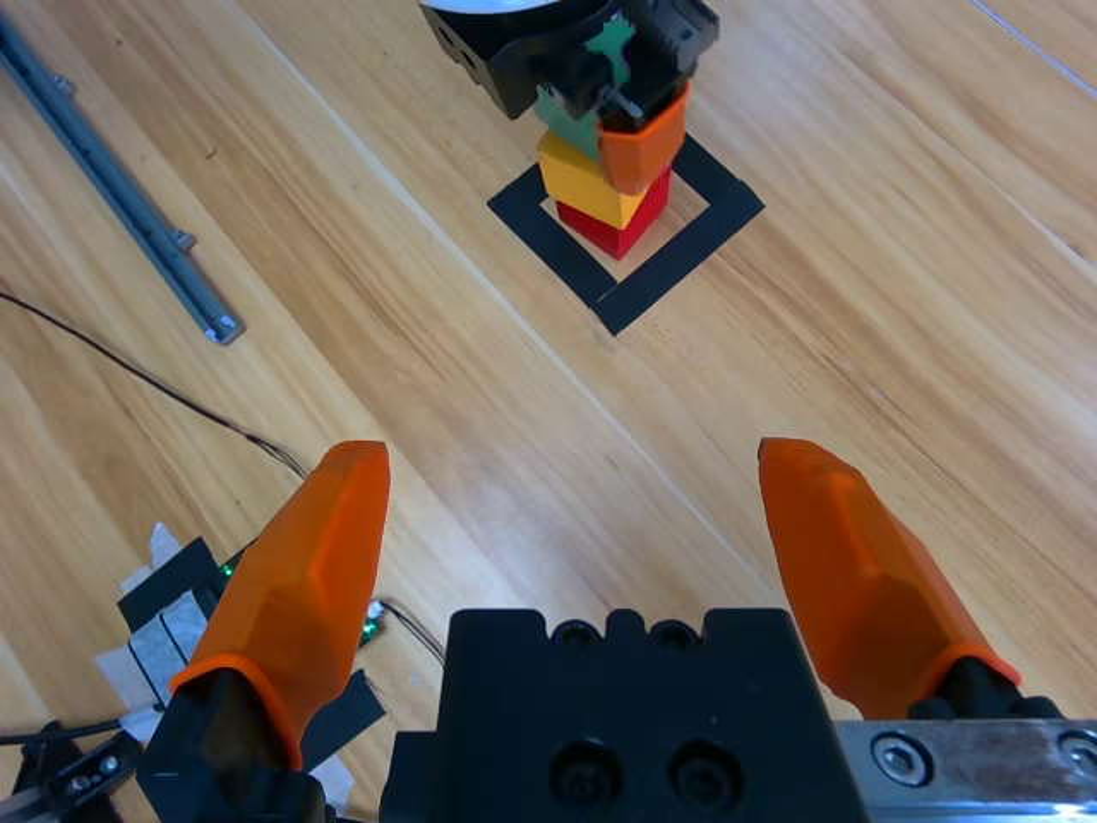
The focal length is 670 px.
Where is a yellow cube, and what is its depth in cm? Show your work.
Pixel: (576, 180)
Edge pixels: (538, 155), (632, 215)
Apparent span = √((632 - 538)² + (215 - 155)²) = 112 px
Actual span ≈ 4.7 cm
Depth = focal length · actual span / apparent span = 670 · 4.7 / 112 = 28.1 cm
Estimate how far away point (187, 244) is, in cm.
37.2
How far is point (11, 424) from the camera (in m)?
0.370
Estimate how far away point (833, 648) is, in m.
0.111
